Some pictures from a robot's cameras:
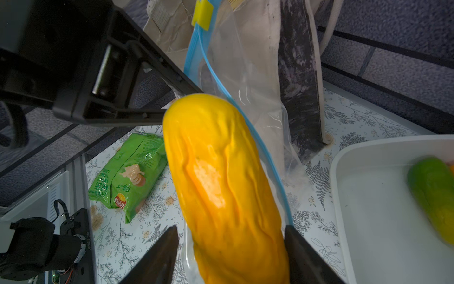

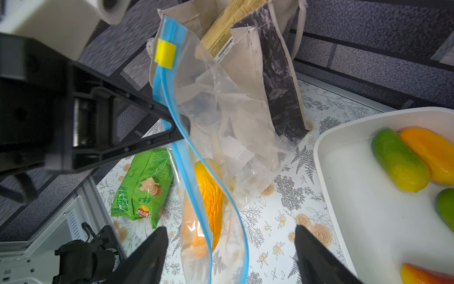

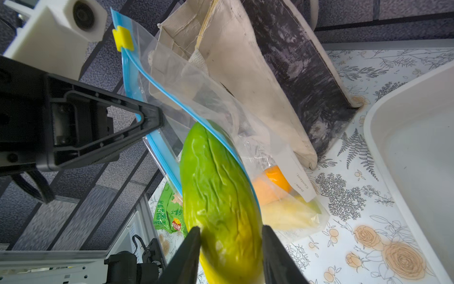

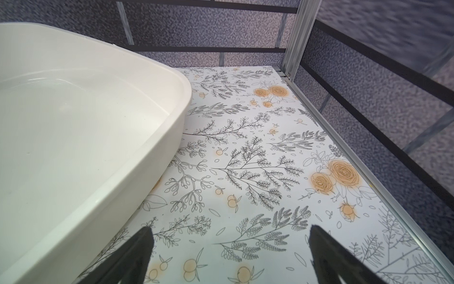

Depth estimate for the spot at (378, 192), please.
Approx. 20.3 cm.

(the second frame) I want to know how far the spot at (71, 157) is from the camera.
Approx. 9.8 cm.

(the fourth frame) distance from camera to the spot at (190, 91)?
Approx. 16.7 cm.

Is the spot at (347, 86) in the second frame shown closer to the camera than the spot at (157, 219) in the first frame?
No.

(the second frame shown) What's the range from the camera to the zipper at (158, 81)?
Approx. 12.5 cm.

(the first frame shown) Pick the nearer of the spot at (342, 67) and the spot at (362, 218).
The spot at (362, 218).

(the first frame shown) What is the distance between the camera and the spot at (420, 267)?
Approx. 23.5 cm.

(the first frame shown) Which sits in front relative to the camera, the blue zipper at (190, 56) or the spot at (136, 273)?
The spot at (136, 273).

